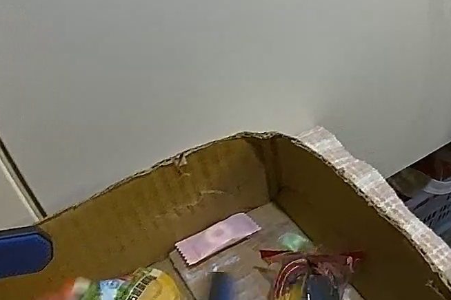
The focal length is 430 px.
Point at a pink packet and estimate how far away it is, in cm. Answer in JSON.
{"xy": [234, 228], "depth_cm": 26.4}
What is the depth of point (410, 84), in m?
0.40
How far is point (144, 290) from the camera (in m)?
0.23
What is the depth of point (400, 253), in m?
0.19
